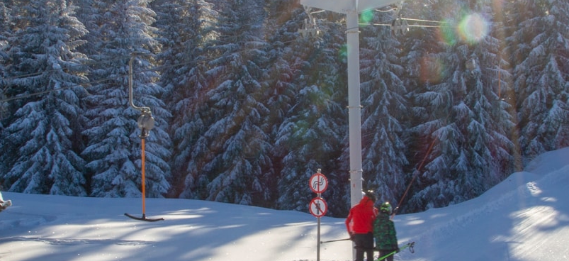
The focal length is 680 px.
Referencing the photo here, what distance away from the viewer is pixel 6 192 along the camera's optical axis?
30655 mm

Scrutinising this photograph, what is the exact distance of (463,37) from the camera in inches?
1367

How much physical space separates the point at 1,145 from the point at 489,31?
27.3 metres

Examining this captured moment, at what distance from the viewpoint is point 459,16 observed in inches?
1409

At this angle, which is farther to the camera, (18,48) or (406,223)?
(18,48)

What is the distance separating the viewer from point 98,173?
118 feet

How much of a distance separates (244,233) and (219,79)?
61.9ft

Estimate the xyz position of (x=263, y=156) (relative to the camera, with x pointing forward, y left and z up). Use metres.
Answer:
(36.00, 1.10, -1.30)

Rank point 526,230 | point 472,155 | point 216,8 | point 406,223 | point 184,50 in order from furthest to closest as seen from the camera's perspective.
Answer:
point 216,8, point 184,50, point 472,155, point 406,223, point 526,230

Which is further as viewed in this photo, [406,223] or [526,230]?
[406,223]

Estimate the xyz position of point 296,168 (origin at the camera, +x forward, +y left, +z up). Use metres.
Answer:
(34.09, -0.58, -1.82)

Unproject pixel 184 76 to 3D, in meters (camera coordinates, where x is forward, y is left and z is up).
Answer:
(40.68, 6.06, 3.28)

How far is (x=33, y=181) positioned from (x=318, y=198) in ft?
78.6

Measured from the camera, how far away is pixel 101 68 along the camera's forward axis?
1537 inches

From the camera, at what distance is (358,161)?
17.1 meters

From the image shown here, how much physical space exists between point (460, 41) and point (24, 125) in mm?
23248

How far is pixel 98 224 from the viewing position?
20.8 m

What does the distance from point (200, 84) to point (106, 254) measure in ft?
75.4

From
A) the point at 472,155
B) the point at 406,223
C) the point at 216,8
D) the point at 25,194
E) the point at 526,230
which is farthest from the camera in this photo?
the point at 216,8

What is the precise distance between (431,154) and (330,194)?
5630 millimetres

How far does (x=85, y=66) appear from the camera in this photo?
1506 inches

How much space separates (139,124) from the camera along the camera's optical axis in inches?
831
